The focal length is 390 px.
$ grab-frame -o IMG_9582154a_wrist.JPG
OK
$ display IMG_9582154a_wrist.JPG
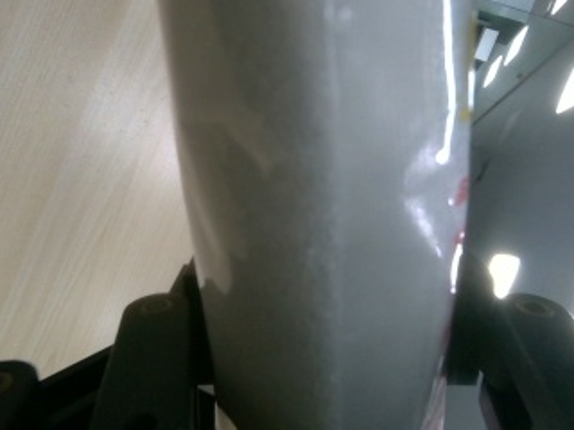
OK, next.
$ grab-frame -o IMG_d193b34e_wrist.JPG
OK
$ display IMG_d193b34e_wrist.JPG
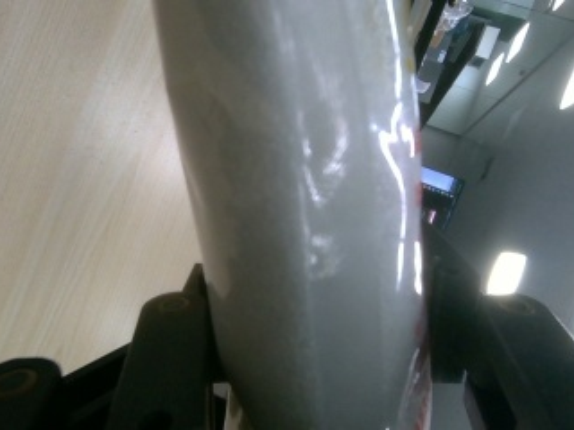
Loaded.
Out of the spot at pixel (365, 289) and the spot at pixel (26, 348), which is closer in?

The spot at pixel (365, 289), I think.

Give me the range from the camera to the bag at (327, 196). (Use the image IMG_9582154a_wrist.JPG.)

Its depth is about 0.058 m.

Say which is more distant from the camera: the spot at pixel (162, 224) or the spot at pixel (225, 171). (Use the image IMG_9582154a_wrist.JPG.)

The spot at pixel (162, 224) sits farther back.

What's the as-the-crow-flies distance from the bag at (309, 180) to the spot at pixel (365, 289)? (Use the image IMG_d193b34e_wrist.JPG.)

Roughly 0.021 m.

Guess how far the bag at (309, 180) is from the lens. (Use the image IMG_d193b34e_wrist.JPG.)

Roughly 0.059 m from the viewpoint.

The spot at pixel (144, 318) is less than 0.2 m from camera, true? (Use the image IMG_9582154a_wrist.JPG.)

yep

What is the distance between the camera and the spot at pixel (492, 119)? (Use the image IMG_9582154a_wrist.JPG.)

Estimated at 3.315 m.

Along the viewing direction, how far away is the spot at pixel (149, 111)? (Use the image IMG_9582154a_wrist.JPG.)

Its depth is about 0.262 m.

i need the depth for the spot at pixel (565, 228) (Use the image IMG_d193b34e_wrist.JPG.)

It's roughly 3.040 m from the lens.

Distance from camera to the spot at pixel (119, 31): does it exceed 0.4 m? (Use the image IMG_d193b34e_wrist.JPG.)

nope

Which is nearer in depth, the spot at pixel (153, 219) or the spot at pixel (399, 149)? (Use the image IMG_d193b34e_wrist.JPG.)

Pretty sure it's the spot at pixel (399, 149).

